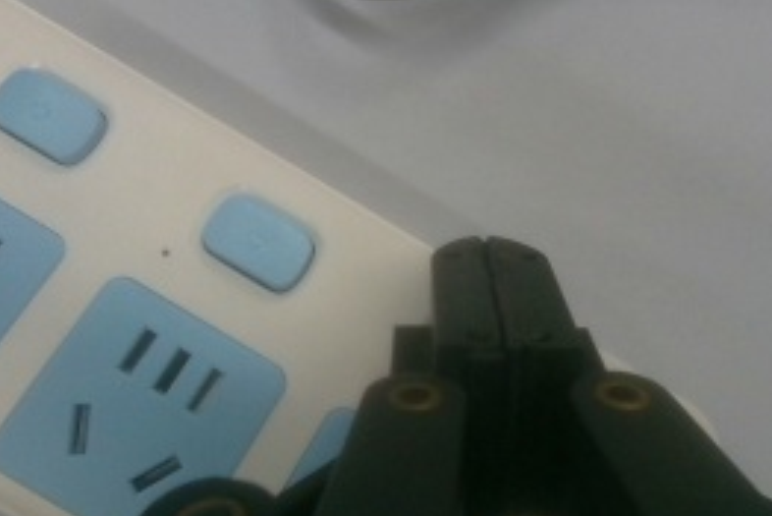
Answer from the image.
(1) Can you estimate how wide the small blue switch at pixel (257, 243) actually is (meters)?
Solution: 0.012 m
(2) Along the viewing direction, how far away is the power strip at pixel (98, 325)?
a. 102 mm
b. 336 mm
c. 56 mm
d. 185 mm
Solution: a.
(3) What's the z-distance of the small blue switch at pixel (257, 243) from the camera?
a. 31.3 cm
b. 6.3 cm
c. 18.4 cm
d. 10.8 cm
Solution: d.
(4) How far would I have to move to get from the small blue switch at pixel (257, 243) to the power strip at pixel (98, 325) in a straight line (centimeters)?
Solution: 2.8 cm
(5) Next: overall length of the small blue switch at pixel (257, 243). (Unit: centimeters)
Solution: 1.8 cm
